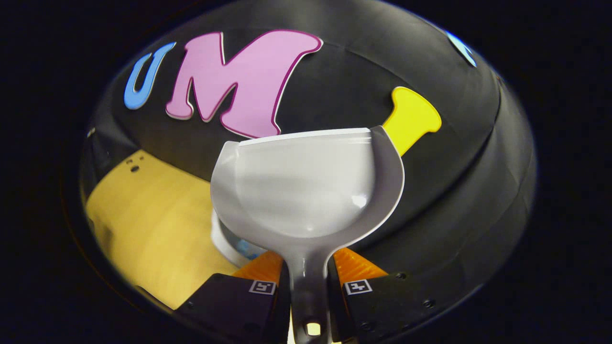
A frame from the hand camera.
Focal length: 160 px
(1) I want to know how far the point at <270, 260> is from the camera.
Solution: Approximately 10.3 cm.
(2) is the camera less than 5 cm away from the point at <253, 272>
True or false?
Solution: false
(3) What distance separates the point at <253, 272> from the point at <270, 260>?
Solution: Looks like 2.2 cm.
